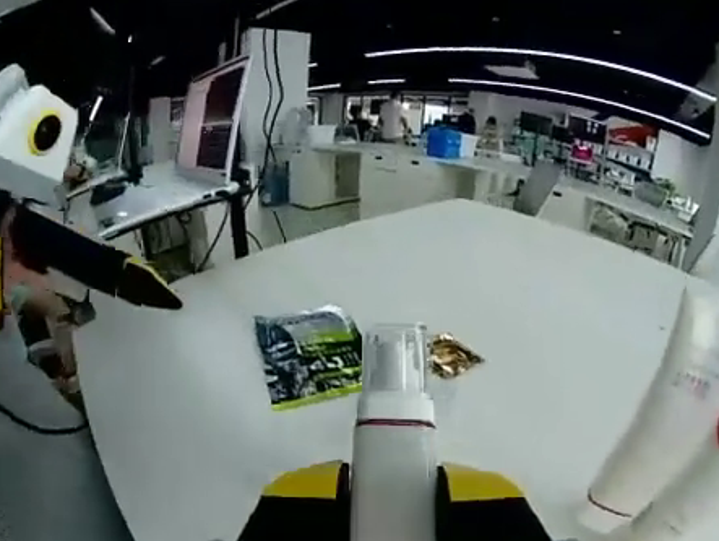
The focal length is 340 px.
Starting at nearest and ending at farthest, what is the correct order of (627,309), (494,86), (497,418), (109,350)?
(497,418), (109,350), (627,309), (494,86)

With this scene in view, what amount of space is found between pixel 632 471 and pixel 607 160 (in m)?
5.42

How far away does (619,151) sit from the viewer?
4.05 m

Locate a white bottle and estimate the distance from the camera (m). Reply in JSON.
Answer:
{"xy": [393, 488], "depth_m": 0.087}

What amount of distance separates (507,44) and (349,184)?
314.3cm

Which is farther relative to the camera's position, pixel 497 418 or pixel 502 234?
pixel 502 234

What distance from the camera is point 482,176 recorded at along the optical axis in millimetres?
2890

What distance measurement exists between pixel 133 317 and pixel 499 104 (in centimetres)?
591.5

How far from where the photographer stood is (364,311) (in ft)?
1.44

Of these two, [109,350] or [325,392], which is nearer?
[325,392]

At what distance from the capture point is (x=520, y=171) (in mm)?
2594

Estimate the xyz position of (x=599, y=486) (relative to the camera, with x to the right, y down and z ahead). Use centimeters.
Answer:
(15.2, 13.5, 14.5)

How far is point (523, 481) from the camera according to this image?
20.1cm

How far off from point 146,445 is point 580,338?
1.668 ft

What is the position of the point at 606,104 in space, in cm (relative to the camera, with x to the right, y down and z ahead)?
(393.5, -296.9, 410.8)

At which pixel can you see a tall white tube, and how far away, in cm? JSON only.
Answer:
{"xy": [661, 421], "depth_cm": 11.1}

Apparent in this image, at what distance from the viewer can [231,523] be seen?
0.574ft

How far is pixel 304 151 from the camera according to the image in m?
3.59

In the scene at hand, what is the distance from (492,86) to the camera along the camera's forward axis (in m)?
5.01

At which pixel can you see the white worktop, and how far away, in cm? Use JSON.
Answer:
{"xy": [564, 307], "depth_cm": 45.3}
